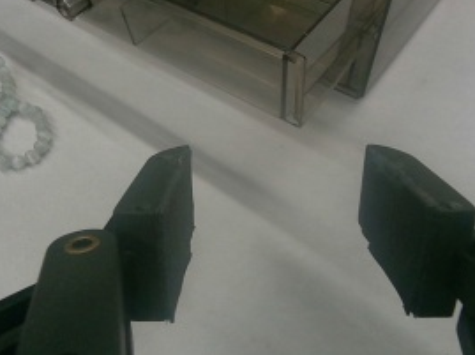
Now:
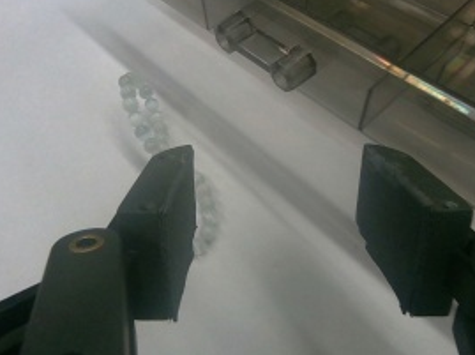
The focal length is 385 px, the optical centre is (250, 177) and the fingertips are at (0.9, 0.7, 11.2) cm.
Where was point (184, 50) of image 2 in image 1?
[34, 21]
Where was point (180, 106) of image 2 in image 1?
[28, 64]
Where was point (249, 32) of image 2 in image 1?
out of view
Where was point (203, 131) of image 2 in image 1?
[46, 79]
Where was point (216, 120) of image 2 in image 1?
[60, 72]
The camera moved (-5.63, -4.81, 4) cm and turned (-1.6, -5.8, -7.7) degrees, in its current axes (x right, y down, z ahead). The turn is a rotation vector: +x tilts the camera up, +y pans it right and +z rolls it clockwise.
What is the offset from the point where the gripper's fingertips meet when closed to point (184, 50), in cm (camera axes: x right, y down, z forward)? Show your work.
Match in image 1: (34, 21)
Lens distortion: small
Corrected for the turn = (34, 21) rotated by (1.6, 5.8, 7.7) degrees = (103, -8)
Disparity in x = 103 - 184 = -81 px
Pixels from centre = 103 - 250 = -147 px
Depth = (focal length * move right - pixels from centre * move ahead) / disparity = (385 * (-5.63) - (-147) * 4) / (-81) = (-2167.55 - (-588)) / (-81) = -1579.55 / (-81) = 19.5 cm
Right of the camera = (x - centre x) * depth / focal length = (184 - 250) * 19.5 / 385 = -3.3 cm
Down from the camera = (y - centre y) * depth / focal length = (50 - 177) * 19.5 / 385 = -6.4 cm
From the fingertips = (right, down, depth) - fingertips = (-3.3, -6.4, 19.5) - (0.9, 0.7, 11.2) = (-4.2, -7.1, 8.3) cm
Between the fingers? no
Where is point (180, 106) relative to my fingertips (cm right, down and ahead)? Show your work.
Match in image 1: (28, 64)
Lens distortion: small
Corrected for the turn = (28, 64) rotated by (1.6, 5.8, 7.7) degrees = (92, 33)
Disparity in x = 92 - 180 = -88 px
Pixels from centre = 92 - 250 = -158 px
Depth = (focal length * move right - pixels from centre * move ahead) / disparity = (385 * (-5.63) - (-158) * 4) / (-88) = (-2167.55 - (-632)) / (-88) = -1535.55 / (-88) = 17.4 cm
Right of the camera = (x - centre x) * depth / focal length = (180 - 250) * 17.4 / 385 = -3.2 cm
Down from the camera = (y - centre y) * depth / focal length = (106 - 177) * 17.4 / 385 = -3.2 cm
From the fingertips = (right, down, depth) - fingertips = (-3.2, -3.2, 17.4) - (0.9, 0.7, 11.2) = (-4.1, -3.9, 6.2) cm
Between the fingers? no
